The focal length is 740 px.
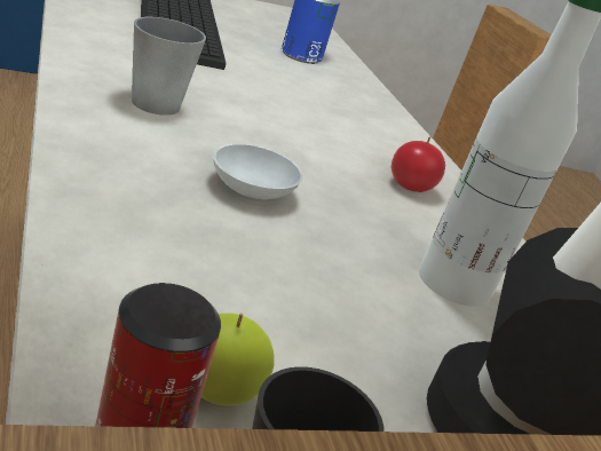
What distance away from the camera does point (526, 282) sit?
0.511 m

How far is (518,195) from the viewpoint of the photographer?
667mm

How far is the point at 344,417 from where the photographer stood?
1.421 feet

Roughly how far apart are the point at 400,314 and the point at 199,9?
2.737ft

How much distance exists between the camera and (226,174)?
2.495 ft

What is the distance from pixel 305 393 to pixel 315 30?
0.899 meters

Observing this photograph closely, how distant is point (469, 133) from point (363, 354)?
216.4 cm

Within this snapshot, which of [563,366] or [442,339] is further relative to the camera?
[442,339]

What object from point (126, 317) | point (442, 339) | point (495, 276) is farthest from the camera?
point (495, 276)

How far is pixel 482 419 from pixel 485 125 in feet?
0.882

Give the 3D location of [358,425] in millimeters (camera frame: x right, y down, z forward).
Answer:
(33, 114, 425)

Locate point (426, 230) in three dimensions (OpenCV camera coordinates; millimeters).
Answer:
(141, 6, 841)

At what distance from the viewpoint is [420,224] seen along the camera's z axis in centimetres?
84.9

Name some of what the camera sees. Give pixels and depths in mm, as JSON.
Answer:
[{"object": "bowl", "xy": [256, 171], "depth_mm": 835}, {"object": "can", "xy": [310, 25], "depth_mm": 1224}, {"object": "cup", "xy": [163, 63], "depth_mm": 866}, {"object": "bottle", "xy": [513, 160], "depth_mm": 653}]

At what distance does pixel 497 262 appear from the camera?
2.312 feet

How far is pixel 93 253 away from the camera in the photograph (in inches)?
24.55

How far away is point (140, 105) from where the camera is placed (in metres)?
0.905
